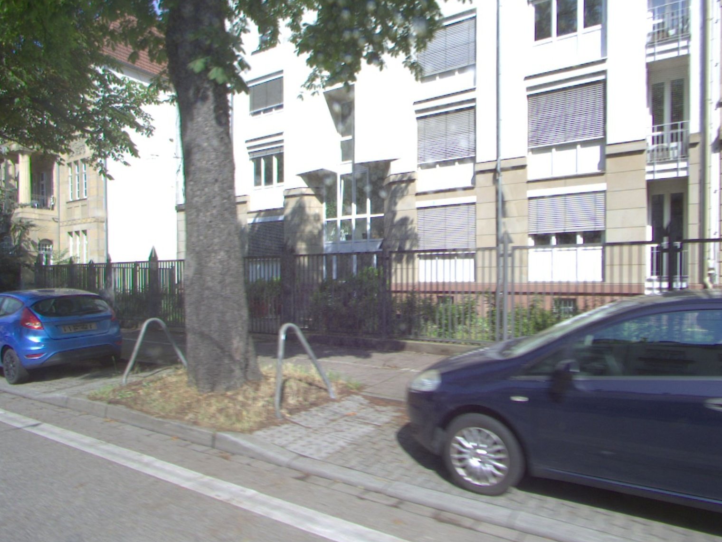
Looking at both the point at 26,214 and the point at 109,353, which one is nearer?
the point at 109,353

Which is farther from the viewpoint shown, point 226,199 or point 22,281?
point 22,281

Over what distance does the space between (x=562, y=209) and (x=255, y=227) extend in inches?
494

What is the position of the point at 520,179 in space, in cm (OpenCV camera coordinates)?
(481, -264, 1379)

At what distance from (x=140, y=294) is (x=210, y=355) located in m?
10.3

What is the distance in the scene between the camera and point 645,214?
11897mm

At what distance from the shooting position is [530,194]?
44.6 ft

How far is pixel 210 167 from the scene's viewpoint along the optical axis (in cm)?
586

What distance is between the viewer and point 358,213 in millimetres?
18812

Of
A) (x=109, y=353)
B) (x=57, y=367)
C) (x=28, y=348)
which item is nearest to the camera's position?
(x=28, y=348)

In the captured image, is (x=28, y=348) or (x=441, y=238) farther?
(x=441, y=238)

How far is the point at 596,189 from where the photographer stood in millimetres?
12598

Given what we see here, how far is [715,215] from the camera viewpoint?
36.3 feet

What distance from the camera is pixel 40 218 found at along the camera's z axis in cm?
2935

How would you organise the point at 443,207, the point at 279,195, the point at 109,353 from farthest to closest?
the point at 279,195 → the point at 443,207 → the point at 109,353

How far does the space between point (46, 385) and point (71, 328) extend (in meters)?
0.95

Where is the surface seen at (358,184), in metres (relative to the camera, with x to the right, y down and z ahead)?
(-0.07, -3.46, 19.55)

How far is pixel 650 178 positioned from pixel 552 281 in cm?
361

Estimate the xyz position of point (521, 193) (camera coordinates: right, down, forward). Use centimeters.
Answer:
(482, -224, 1379)

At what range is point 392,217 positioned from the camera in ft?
53.5

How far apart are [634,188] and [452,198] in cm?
524

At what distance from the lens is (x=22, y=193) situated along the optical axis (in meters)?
28.9

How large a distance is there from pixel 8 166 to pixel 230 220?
31.7 m
